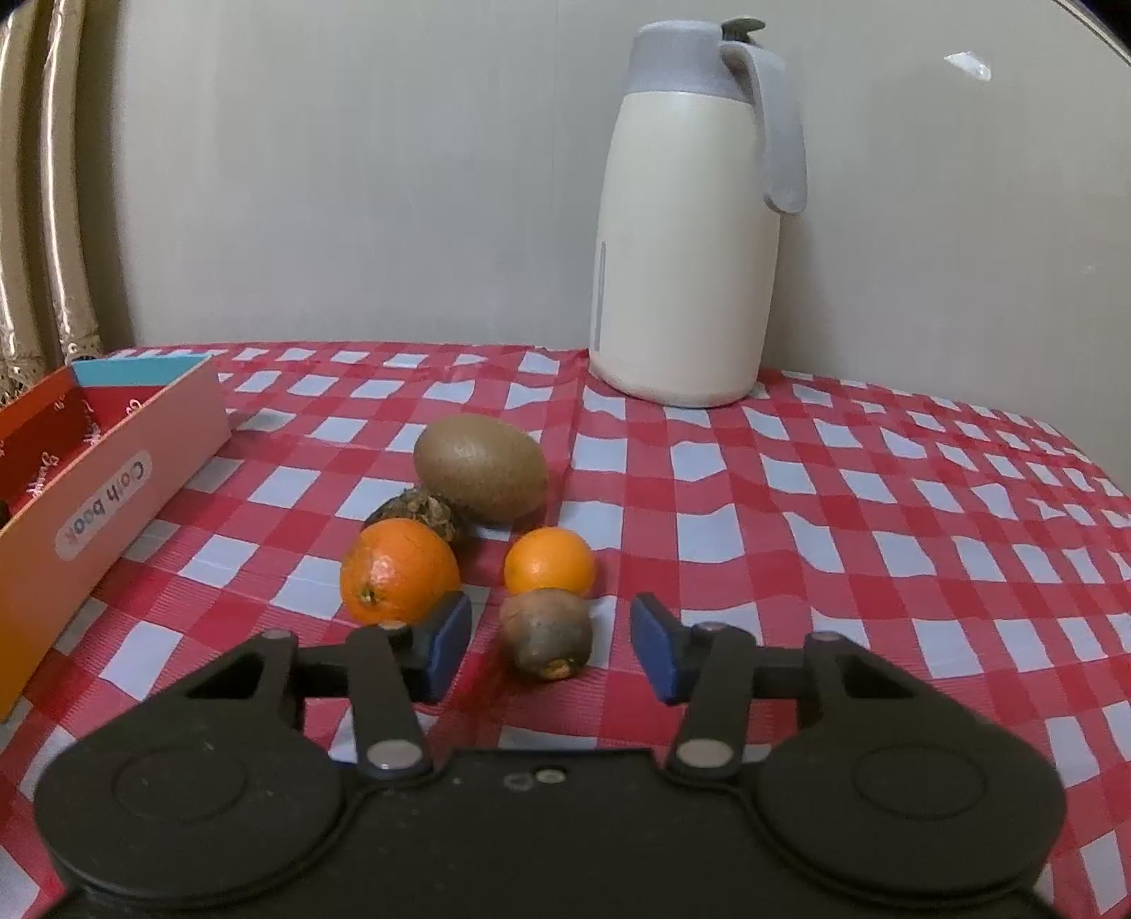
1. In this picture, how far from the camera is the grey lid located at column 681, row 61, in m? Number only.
0.238
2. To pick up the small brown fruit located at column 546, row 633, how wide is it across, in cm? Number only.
2.8
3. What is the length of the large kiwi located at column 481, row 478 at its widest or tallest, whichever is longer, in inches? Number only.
2.3
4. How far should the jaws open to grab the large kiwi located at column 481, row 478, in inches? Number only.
1.6
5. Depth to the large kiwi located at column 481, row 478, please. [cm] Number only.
21.0
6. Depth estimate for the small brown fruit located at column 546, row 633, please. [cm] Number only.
15.3
